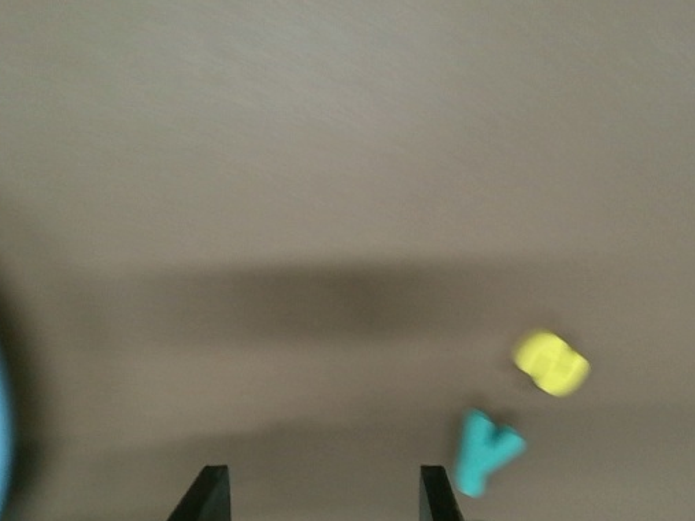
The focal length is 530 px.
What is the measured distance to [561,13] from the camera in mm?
191

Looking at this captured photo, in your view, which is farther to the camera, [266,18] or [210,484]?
[266,18]

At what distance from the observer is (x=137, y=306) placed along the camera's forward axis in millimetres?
201

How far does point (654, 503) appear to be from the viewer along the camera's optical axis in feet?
0.731

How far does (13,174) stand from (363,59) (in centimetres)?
13.2

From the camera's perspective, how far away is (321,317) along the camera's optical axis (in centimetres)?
20.5

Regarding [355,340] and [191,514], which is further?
[355,340]

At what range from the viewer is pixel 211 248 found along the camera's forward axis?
0.653 ft

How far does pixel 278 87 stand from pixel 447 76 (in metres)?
0.060

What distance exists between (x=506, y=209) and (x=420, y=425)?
93 millimetres

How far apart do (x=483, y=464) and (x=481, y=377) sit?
1.44 inches

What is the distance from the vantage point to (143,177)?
0.194m

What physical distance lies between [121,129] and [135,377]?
0.305 ft

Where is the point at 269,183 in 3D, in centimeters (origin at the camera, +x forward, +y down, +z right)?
(19.6, -2.8, -2.8)

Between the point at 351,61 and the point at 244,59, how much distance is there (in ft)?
0.123

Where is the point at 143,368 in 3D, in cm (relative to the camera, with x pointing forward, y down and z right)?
(20.5, 4.2, -7.9)

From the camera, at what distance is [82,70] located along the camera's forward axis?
0.618 ft

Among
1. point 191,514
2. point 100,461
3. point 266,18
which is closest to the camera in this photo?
point 191,514

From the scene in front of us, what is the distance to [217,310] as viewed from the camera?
20.3 cm

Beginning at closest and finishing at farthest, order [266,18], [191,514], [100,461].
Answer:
[191,514], [266,18], [100,461]

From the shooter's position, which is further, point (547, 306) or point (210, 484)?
point (547, 306)

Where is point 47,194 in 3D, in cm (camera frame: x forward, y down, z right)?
(19.4, -2.4, -10.8)

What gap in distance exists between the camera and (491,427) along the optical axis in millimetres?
212
